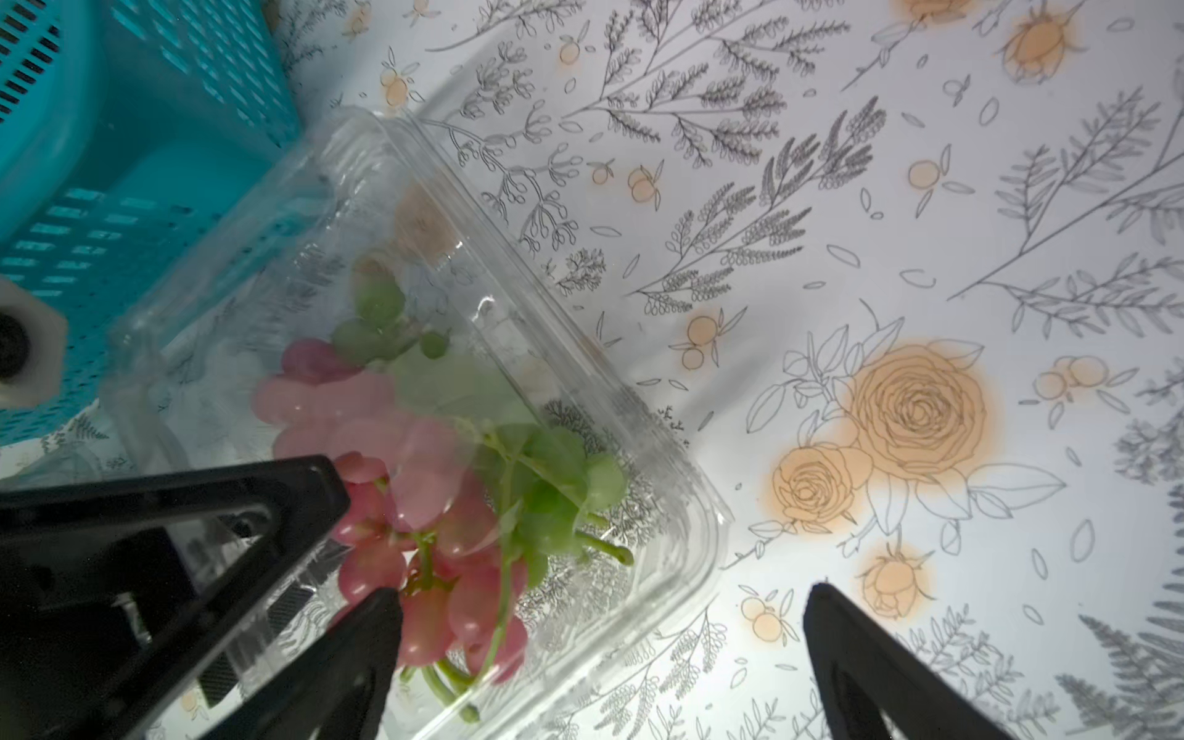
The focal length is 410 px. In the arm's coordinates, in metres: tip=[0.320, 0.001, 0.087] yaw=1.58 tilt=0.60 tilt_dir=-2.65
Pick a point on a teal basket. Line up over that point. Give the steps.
Teal basket: at (150, 114)
Going straight down, the gripper lands at: (656, 519)
Offset right in the picture ~ -0.154 m
Offset up in the picture ~ 0.131 m
Picture right, in the arm's axes = (cos(yaw), sin(yaw)) = (cos(1.58), sin(1.58)) = (-0.009, 1.000)
Picture up, in the arm's axes = (-sin(yaw), cos(yaw)) = (-1.000, -0.009)
Move = offset right * picture right + offset up * picture up = -0.154 * (-0.009, 1.000) + 0.131 * (-1.000, -0.009) = (-0.130, -0.155) m
Goal = tip + move = (0.320, 0.001) + (-0.130, -0.155) = (0.190, -0.154) m
Length of the move = sqrt((-0.130)**2 + (-0.155)**2) = 0.202 m
Already lined up (within 0.02 m)? 0.202 >= 0.02, so no
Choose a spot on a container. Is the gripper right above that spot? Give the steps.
Container: at (367, 183)
Going straight down, the gripper lands at: (656, 519)
Offset right in the picture ~ -0.149 m
Offset up in the picture ~ 0.147 m
Picture right, in the arm's axes = (cos(yaw), sin(yaw)) = (cos(1.58), sin(1.58)) = (-0.009, 1.000)
Picture up, in the arm's axes = (-sin(yaw), cos(yaw)) = (-1.000, -0.009)
Move = offset right * picture right + offset up * picture up = -0.149 * (-0.009, 1.000) + 0.147 * (-1.000, -0.009) = (-0.146, -0.150) m
Goal = tip + move = (0.320, 0.001) + (-0.146, -0.150) = (0.174, -0.149) m
Length of the move = sqrt((-0.146)**2 + (-0.150)**2) = 0.209 m
Lined up (within 0.02 m)? 0.209 >= 0.02, so no
